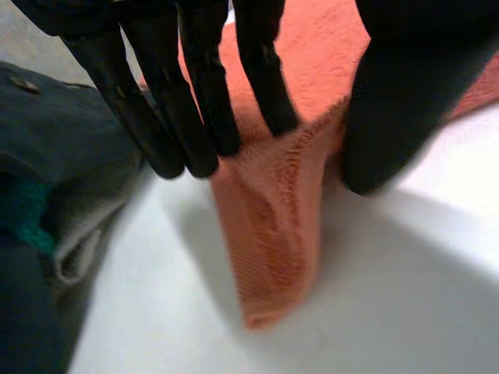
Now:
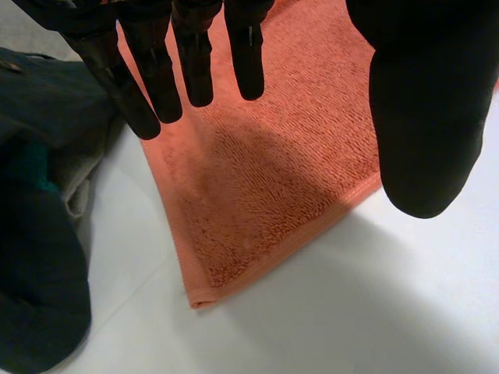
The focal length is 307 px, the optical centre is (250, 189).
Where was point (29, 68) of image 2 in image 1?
[52, 90]
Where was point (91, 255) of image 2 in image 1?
[81, 345]
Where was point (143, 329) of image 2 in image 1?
out of view
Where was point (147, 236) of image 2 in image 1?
[161, 326]
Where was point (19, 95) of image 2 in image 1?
[15, 113]
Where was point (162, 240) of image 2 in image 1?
[181, 337]
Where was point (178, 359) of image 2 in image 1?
out of view
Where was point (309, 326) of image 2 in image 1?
out of view
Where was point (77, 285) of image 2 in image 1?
out of view
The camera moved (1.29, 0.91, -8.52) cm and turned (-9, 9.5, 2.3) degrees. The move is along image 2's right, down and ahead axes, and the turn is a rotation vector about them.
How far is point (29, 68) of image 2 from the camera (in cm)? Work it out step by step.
Match in image 1: (52, 90)
Lens distortion: small
With the camera's turn undone = (52, 90) rotated by (9, -9.5, -2.3) degrees = (-54, 25)
Shift in x = -54 - 29 = -83 px
Pixels from centre = -54 - 250 = -304 px
Depth = (focal length · move right - pixels from centre · move ahead) / shift = (307 · 1.29 - (-304) · (-8.52)) / (-83) = (396.03 - 2590.08) / (-83) = -2194.05 / (-83) = 26.4 cm
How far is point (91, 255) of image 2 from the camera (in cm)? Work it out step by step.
Match in image 1: (81, 345)
Lens distortion: small
With the camera's turn undone = (81, 345) rotated by (9, -9.5, -2.3) degrees = (29, 309)
Shift in x = 29 - 91 = -62 px
Pixels from centre = 29 - 250 = -221 px
Depth = (focal length · move right - pixels from centre · move ahead) / shift = (307 · 1.29 - (-221) · (-8.52)) / (-62) = (396.03 - 1882.92) / (-62) = -1486.89 / (-62) = 24.0 cm
